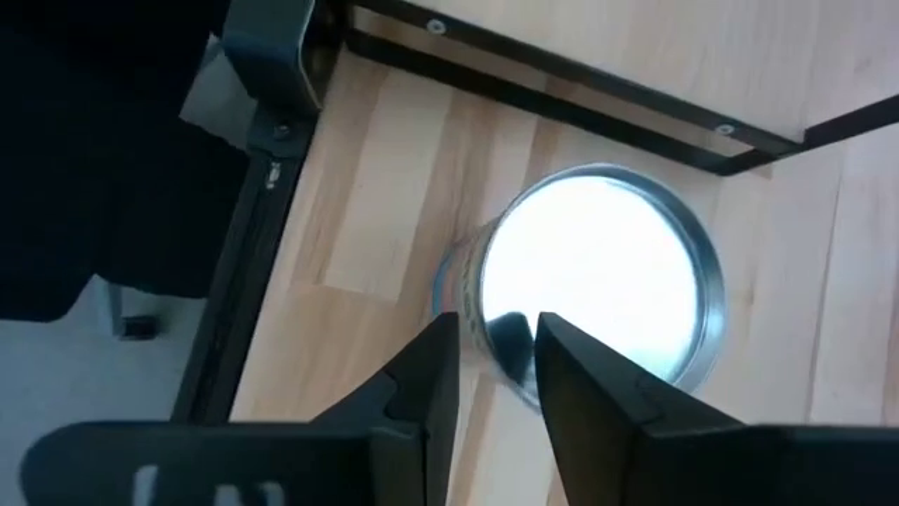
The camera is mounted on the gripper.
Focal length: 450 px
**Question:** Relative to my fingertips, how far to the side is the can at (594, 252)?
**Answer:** Just about 24 millimetres right.

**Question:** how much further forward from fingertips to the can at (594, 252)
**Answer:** Approx. 11 millimetres.

